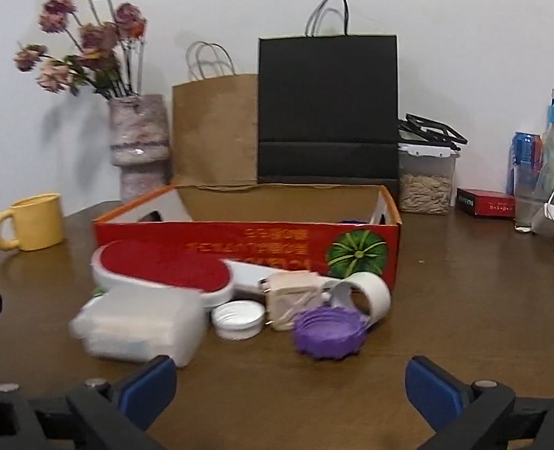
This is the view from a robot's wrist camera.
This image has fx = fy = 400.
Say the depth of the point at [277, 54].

around 0.683 meters

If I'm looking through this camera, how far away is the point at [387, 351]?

around 0.284 meters

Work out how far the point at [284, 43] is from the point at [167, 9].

around 0.338 meters

